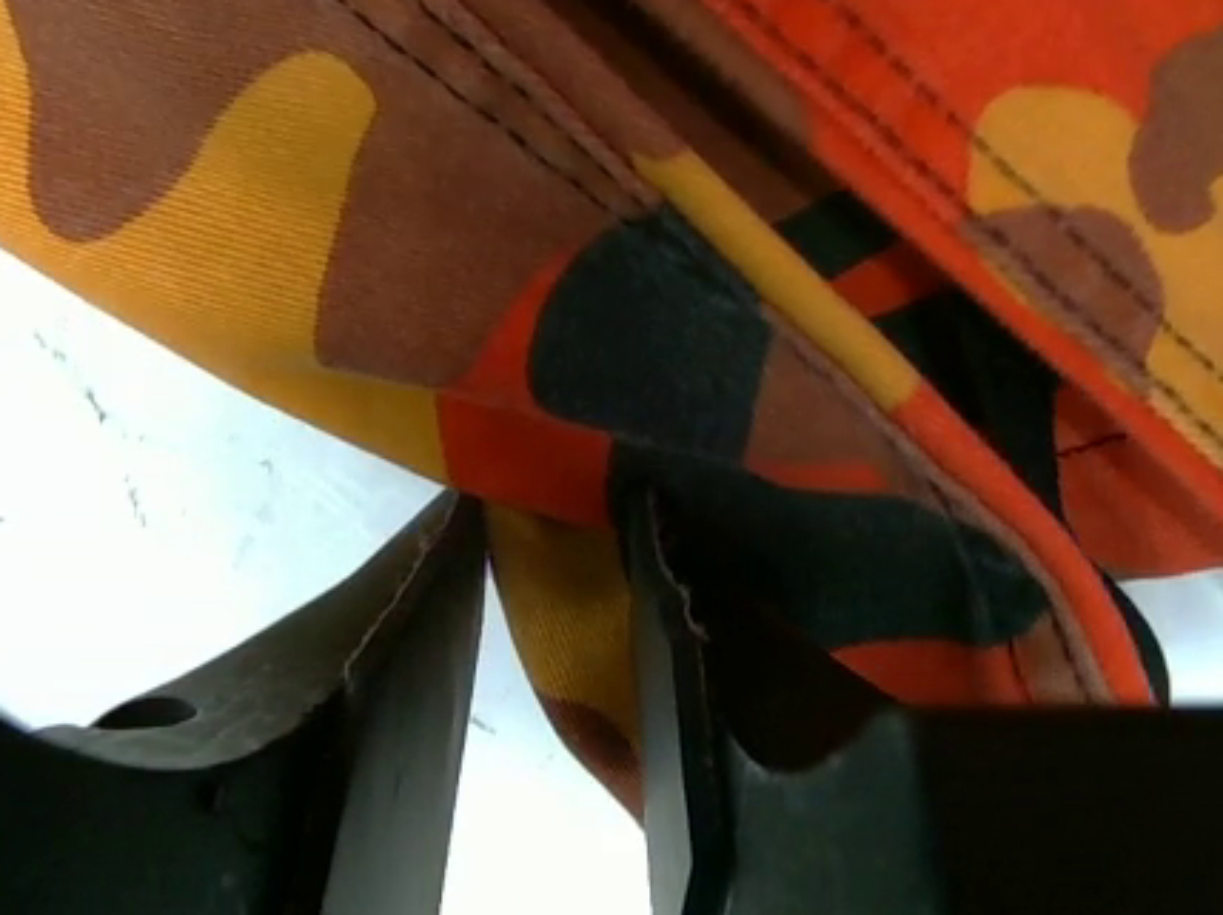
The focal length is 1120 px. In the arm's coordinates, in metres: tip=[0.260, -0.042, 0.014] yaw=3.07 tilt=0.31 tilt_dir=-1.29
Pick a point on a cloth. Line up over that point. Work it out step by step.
Cloth: at (831, 32)
Spot straight below the gripper: (555, 514)
Gap right in the picture ≈ 0.028 m
Gap up in the picture ≈ 0.065 m
Picture right, in the arm's axes = (cos(yaw), sin(yaw)) = (cos(3.07), sin(3.07)) = (-0.997, 0.072)
Picture up, in the arm's axes = (-sin(yaw), cos(yaw)) = (-0.072, -0.997)
Move = gap right × picture right + gap up × picture up = 0.028 × (-0.997, 0.072) + 0.065 × (-0.072, -0.997) = (-0.033, -0.063) m
New position = tip + move = (0.260, -0.042) + (-0.033, -0.063) = (0.227, -0.105) m
Length of the move = √((-0.033)² + (-0.063)²) = 0.071 m
Already lined up (within 0.02 m)? 0.071 ≥ 0.02, so no
